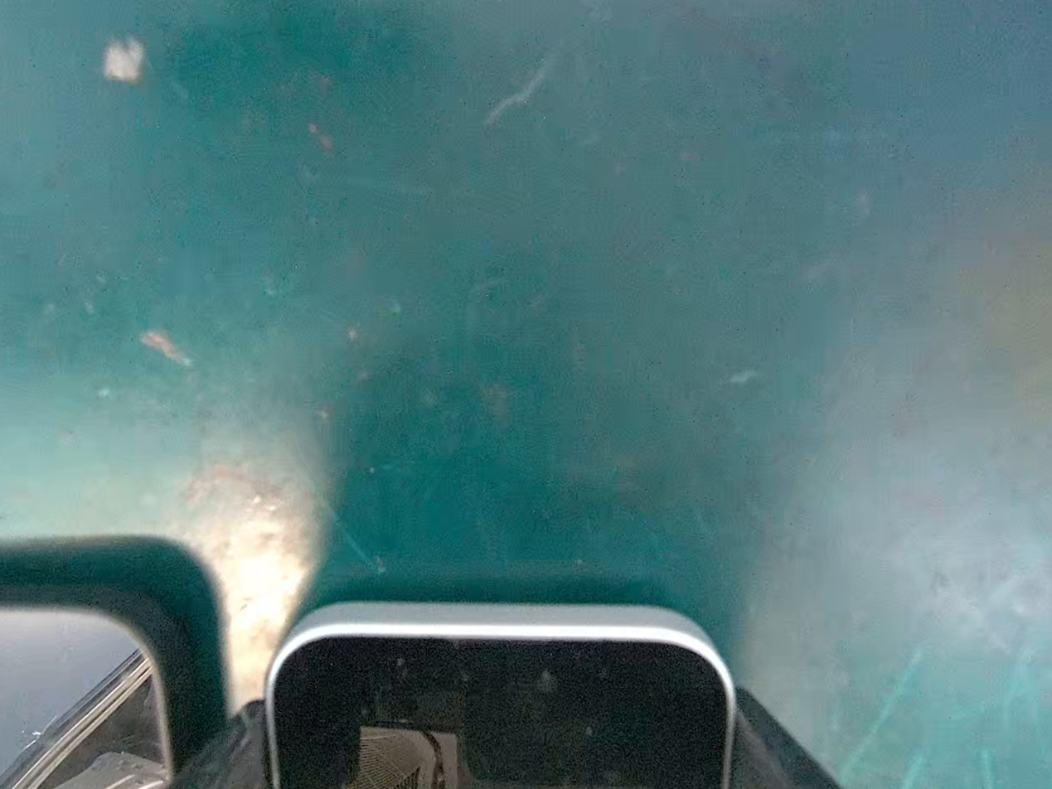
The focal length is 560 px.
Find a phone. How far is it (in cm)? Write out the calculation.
Pixel: (499, 748)
Opposite edges: (271, 773), (729, 773)
Size in the image = 729 - 271 = 458 px
Actual size ≈ 7.0 cm
Depth = focal length × actual size / size in the image = 560 × 7.0 / 458 = 8.6 cm
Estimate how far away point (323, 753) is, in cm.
8.6
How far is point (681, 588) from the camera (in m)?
0.09
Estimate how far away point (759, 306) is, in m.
0.09
